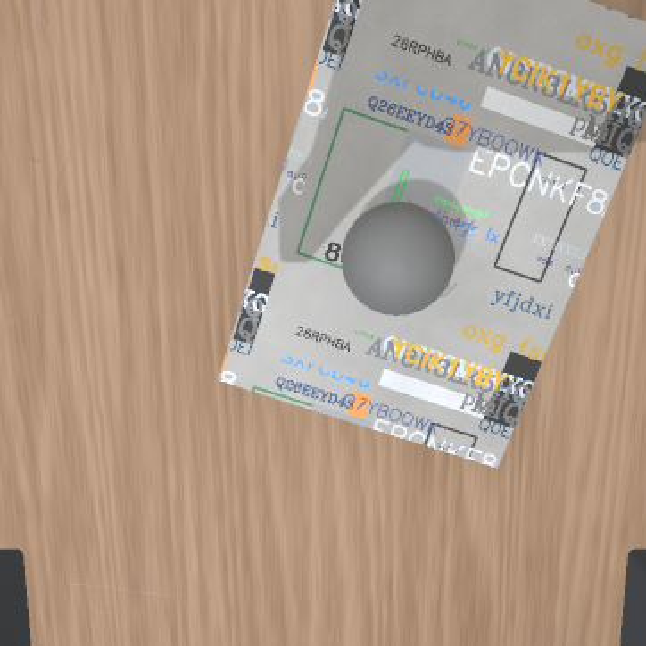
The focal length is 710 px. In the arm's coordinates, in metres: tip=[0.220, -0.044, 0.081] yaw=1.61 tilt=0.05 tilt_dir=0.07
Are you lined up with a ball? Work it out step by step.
Ball: pixel (398, 257)
Spot straight below the gripper: (325, 349)
Gap right in the picture ~ 0.026 m
Gap up in the picture ~ 0.044 m
Picture right, in the arm's axes = (cos(yaw), sin(yaw)) = (cos(1.61), sin(1.61)) = (-0.039, 0.999)
Picture up, in the arm's axes = (-sin(yaw), cos(yaw)) = (-0.999, -0.039)
Move = gap right * picture right + gap up * picture up = 0.026 * (-0.039, 0.999) + 0.044 * (-0.999, -0.039) = (-0.045, 0.024) m
Target = tip + move = (0.220, -0.044) + (-0.045, 0.024) = (0.175, -0.020) m
Distance to move = sqrt((-0.045)**2 + 0.024**2) = 0.051 m
Lined up (within 0.02 m)? 0.051 >= 0.02, so no
